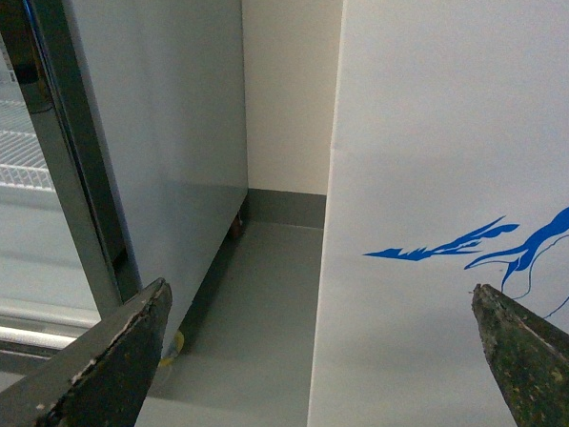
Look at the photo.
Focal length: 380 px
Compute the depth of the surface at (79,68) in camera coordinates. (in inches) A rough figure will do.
About 13 in from the camera.
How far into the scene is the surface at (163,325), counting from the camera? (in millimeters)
It's 95 mm away.
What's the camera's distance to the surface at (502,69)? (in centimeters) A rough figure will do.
Somewhere near 20 cm.
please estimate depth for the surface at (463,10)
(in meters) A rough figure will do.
That's 0.19 m.
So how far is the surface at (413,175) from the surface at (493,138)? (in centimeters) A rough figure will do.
Estimated: 5 cm.
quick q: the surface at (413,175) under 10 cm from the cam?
No
